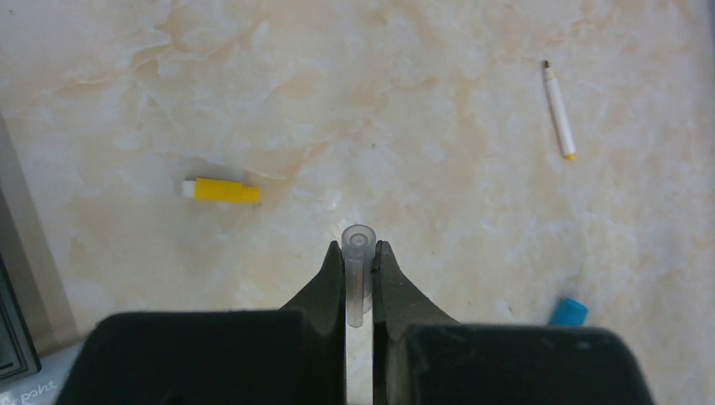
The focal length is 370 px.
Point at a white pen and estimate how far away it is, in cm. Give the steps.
Pixel: (552, 83)
Edge pixels: (546, 61), (570, 159)
Apparent size = sqrt((570 - 546)**2 + (159 - 61)**2) = 101 px
True size ~ 8.8 cm
Depth = focal length * true size / apparent size = 370 * 8.8 / 101 = 32.2 cm
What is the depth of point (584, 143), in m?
0.34
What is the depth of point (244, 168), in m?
0.22
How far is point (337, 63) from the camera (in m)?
0.24
